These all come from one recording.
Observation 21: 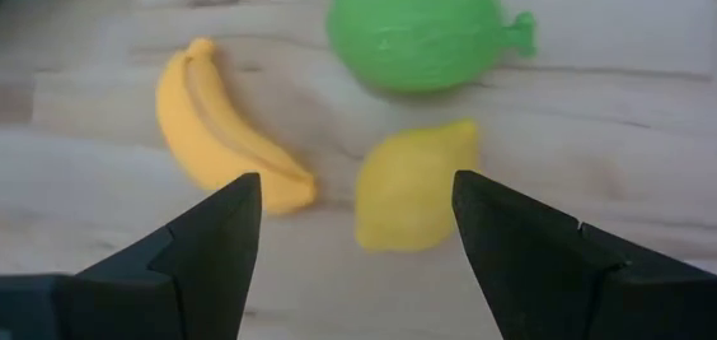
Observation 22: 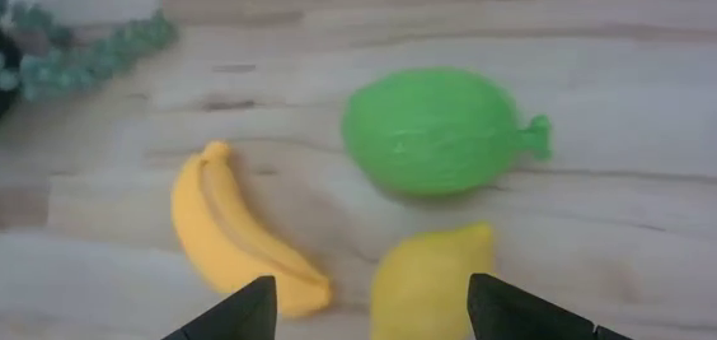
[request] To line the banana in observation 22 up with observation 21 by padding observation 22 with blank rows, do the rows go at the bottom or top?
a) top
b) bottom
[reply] b
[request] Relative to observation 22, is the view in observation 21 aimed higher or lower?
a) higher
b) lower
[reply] b
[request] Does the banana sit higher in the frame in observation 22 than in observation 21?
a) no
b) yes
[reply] a
